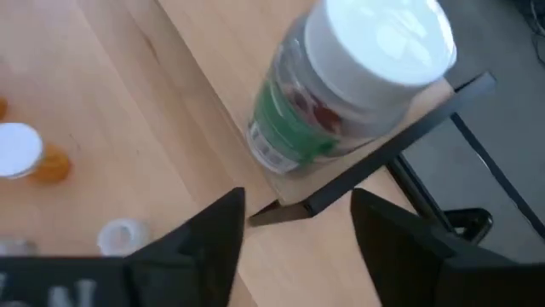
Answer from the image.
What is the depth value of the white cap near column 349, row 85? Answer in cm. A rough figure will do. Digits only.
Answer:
10
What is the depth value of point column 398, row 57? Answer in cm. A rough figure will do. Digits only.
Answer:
9
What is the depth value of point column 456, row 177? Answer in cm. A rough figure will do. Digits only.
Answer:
122
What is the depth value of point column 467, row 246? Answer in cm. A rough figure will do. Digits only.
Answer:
6
